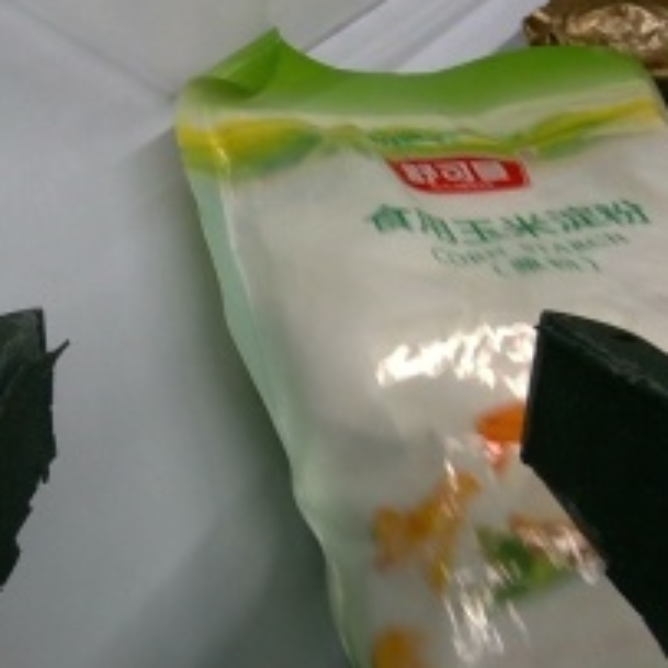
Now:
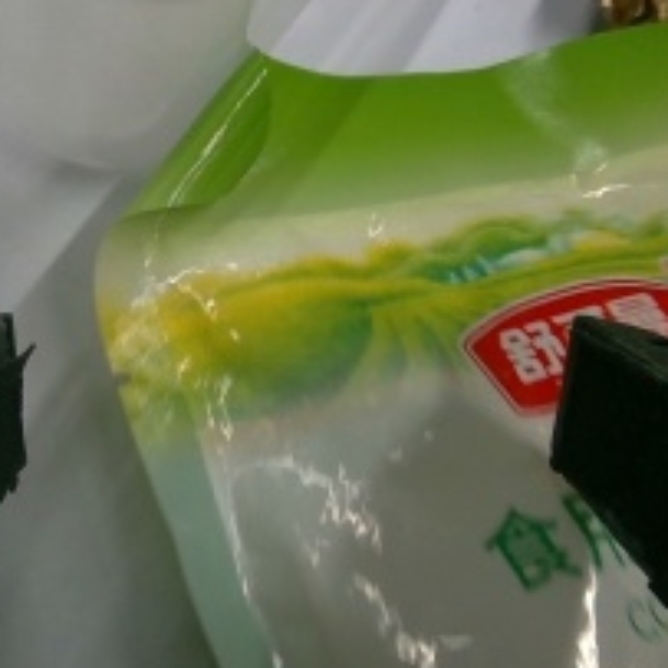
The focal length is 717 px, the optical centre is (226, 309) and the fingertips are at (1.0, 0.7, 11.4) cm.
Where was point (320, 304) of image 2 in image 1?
[294, 131]
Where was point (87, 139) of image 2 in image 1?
[182, 72]
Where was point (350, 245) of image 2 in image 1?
[323, 123]
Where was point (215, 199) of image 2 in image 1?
[249, 100]
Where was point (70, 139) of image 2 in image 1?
[174, 72]
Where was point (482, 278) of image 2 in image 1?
[396, 145]
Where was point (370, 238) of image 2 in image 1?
[335, 123]
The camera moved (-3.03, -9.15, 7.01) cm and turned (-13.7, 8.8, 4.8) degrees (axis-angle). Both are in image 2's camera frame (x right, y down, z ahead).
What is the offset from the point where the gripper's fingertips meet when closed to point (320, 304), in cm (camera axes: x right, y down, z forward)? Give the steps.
Match in image 1: (294, 131)
Lens distortion: small
Without the rotation = (294, 131) rotated by (13.7, -8.8, -4.8) degrees = (160, -67)
Disparity in y = -67 - 304 = -371 px
Pixels from centre = -67 - 309 = -376 px
Depth = (focal length * move down - pixels from centre * move ahead) / disparity = (717 * (-9.15) - (-376) * 7.01) / (-371) = (-6560.55 - (-2635.76)) / (-371) = -3924.79 / (-371) = 10.6 cm
Right of the camera = (x - centre x) * depth / focal length = (320 - 226) * 10.6 / 717 = 1.4 cm
Down from the camera = (y - centre y) * depth / focal length = (304 - 309) * 10.6 / 717 = -0.1 cm
From the fingertips = (right, down, depth) - fingertips = (1.4, -0.1, 10.6) - (1.0, 0.7, 11.4) = (0.4, -0.8, -0.8) cm
Would the fingertips close on that exact spot? maybe
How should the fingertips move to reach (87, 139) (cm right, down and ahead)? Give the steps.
Match in image 1: (182, 72)
Lens distortion: small
Without the rotation = (182, 72) rotated by (13.7, -8.8, -4.8) degrees = (26, -138)
Disparity in y = -138 - 139 = -277 px
Pixels from centre = -138 - 309 = -447 px
Depth = (focal length * move down - pixels from centre * move ahead) / disparity = (717 * (-9.15) - (-447) * 7.01) / (-277) = (-6560.55 - (-3133.47)) / (-277) = -3427.08 / (-277) = 12.4 cm
Right of the camera = (x - centre x) * depth / focal length = (87 - 226) * 12.4 / 717 = -2.4 cm
Down from the camera = (y - centre y) * depth / focal length = (139 - 309) * 12.4 / 717 = -2.9 cm
From the fingertips = (right, down, depth) - fingertips = (-2.4, -2.9, 12.4) - (1.0, 0.7, 11.4) = (-3.4, -3.6, 1.0) cm
Would the fingertips close on that exact spot? no
